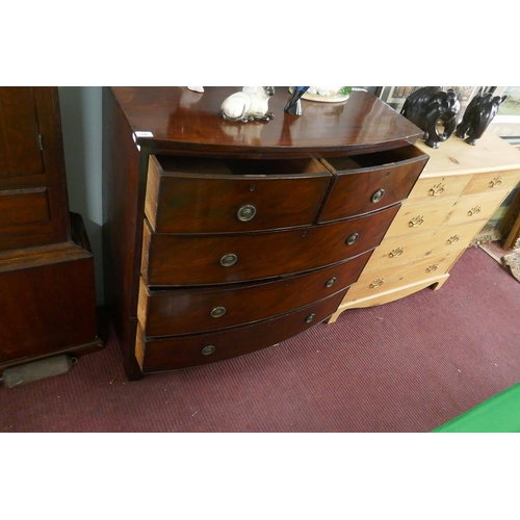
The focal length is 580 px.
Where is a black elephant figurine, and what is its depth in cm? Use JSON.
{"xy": [433, 112], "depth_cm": 261.0}
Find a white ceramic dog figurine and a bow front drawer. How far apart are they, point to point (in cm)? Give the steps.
White ceramic dog figurine: pixel (249, 104), depth ≈ 192.1 cm
Bow front drawer: pixel (256, 252), depth ≈ 209.7 cm
Offset across the image ≈ 48.7 cm
Depth offset = 209.7 − 192.1 = 17.6 cm
Total distance = √(offset across the image² + depth offset²) = √(48.7² + 17.6²) = 51.8 cm
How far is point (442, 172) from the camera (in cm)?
259.5
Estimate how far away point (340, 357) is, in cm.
301.6
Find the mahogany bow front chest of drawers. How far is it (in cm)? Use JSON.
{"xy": [240, 218], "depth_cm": 192.7}
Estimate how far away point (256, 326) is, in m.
2.46
